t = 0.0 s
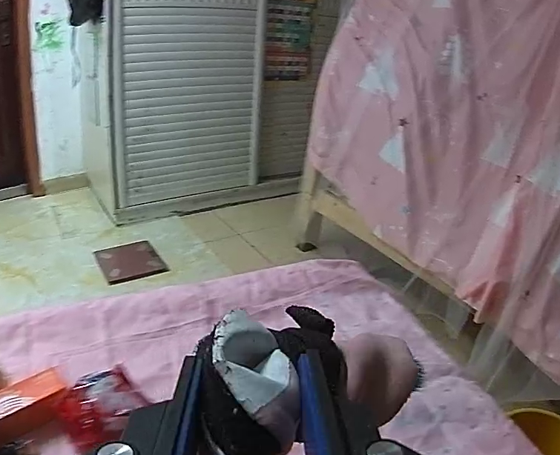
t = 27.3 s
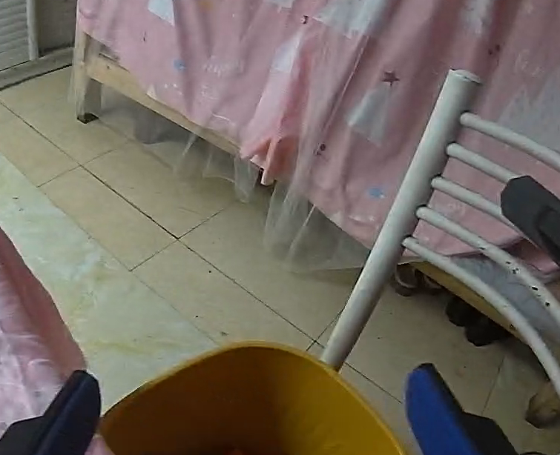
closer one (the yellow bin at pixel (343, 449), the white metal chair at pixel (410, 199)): the yellow bin
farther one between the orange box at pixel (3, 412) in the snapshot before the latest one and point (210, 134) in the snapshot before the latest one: point (210, 134) in the snapshot before the latest one
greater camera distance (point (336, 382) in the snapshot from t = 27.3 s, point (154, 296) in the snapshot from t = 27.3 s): point (154, 296) in the snapshot from t = 27.3 s
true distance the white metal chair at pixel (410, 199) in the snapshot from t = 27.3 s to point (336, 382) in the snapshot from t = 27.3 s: 0.19 metres
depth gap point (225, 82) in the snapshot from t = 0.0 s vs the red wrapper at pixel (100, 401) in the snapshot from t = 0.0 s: 1.88 metres
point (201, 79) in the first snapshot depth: 2.06 metres
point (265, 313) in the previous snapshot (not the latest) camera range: 0.39 metres
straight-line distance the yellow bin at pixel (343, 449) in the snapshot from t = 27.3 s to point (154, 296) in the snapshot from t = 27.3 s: 0.88 metres
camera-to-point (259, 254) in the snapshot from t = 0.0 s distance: 2.00 metres
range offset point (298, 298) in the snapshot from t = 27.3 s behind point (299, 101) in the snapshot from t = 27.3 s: 0.17 metres
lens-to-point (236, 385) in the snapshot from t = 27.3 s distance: 0.38 metres
